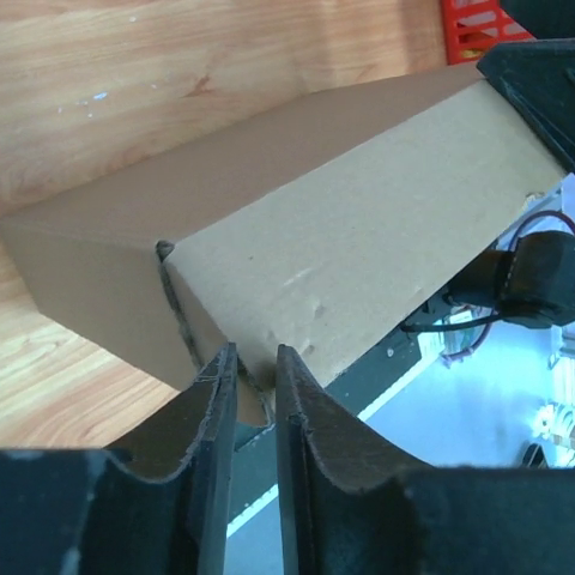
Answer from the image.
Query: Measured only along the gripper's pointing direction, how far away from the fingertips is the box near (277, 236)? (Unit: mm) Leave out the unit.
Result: 38
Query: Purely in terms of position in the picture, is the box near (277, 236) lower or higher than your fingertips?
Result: higher
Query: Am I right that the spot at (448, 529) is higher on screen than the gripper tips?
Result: no
